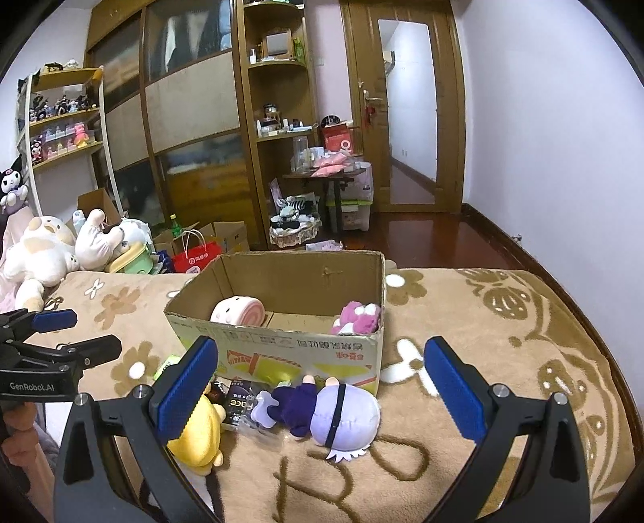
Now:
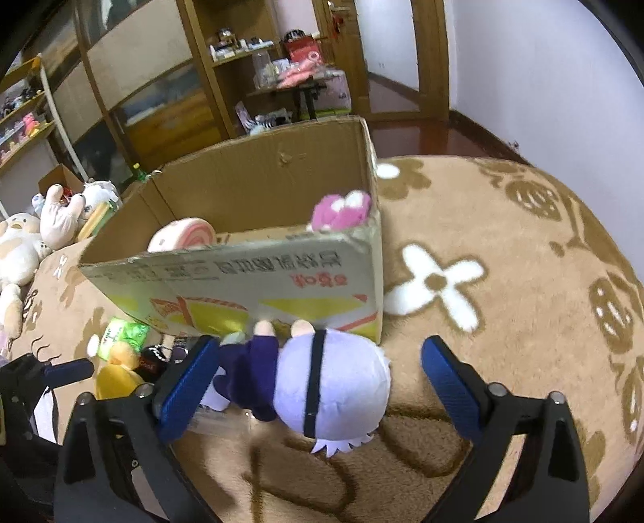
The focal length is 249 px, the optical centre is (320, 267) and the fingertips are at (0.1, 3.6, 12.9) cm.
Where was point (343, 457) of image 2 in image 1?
[346, 463]
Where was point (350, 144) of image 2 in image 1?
[372, 271]
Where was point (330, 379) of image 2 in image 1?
[347, 409]
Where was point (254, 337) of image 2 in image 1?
[303, 384]
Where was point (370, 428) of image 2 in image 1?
[365, 445]
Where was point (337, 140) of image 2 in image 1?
[363, 266]
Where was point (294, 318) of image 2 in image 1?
[328, 375]
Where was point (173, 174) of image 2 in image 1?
[240, 261]
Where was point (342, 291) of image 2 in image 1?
[360, 363]
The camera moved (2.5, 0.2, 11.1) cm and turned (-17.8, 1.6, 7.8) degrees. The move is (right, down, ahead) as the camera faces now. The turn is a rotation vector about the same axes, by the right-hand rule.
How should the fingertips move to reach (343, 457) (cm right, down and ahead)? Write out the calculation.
Same point in image 1: (346, 463)
Lens distortion: too large to triangulate
Depth by eye ≈ 12.0 cm
Right of the camera ≈ 1.4 cm
Down from the camera ≈ 11.7 cm
From the fingertips = (right, down, depth) - fingertips = (1.4, 11.7, 12.0) - (0.1, 3.6, 12.9) = (1.3, 8.1, -0.9) cm
Between the fingers? no
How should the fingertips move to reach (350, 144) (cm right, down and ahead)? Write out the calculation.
Same point in image 1: (372, 271)
Lens distortion: too large to triangulate
Depth by eye ≈ 19.1 cm
Right of the camera ≈ 2.5 cm
Down from the camera ≈ -10.4 cm
From the fingertips = (right, down, depth) - fingertips = (2.5, -10.4, 19.1) - (0.1, 3.6, 12.9) = (2.4, -14.0, 6.2) cm
Between the fingers? no
